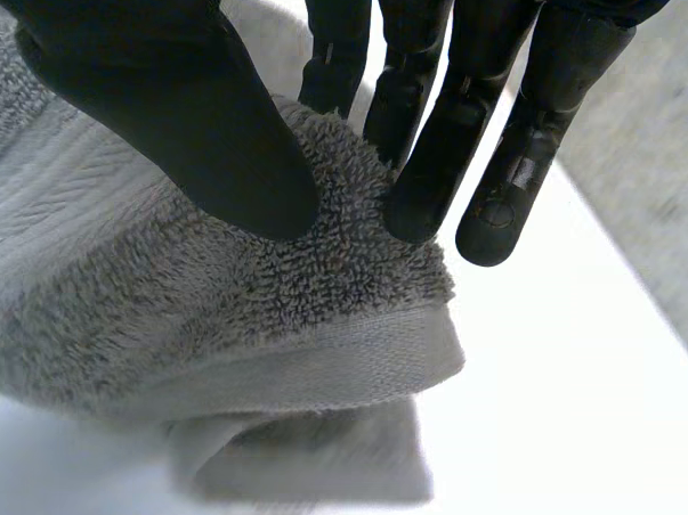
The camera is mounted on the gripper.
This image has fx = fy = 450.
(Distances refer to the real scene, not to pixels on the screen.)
[INFO] d(the spot at pixel (x=626, y=206), the spot at pixel (x=591, y=199)): 1.7 inches
[INFO] extra depth of the spot at pixel (x=666, y=270) over the spot at pixel (x=460, y=389): 8.0 inches
[INFO] the spot at pixel (x=666, y=270) / the spot at pixel (x=547, y=367) distance: 10.8 inches
[INFO] depth reading for the spot at pixel (x=626, y=206): 22.2 inches
[INFO] distance camera to the spot at pixel (x=591, y=199): 23.4 inches
[INFO] depth reading for the spot at pixel (x=547, y=367): 15.6 inches
